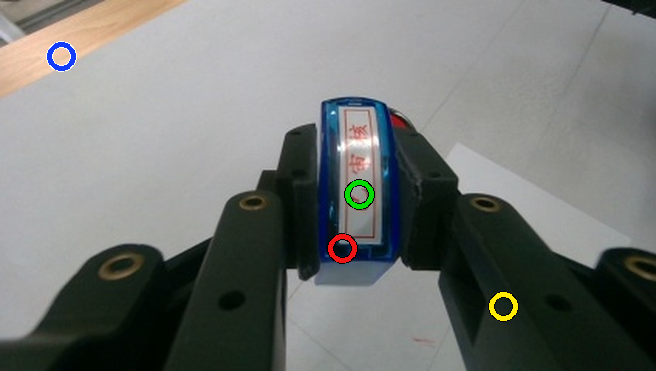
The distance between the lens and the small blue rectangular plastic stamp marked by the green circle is 3.9 inches.
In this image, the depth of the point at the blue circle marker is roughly 12.9 inches.
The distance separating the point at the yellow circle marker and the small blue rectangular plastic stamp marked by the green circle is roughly 2.0 inches.
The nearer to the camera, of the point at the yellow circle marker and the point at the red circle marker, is the point at the yellow circle marker.
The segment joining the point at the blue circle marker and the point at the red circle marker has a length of 15.0 inches.
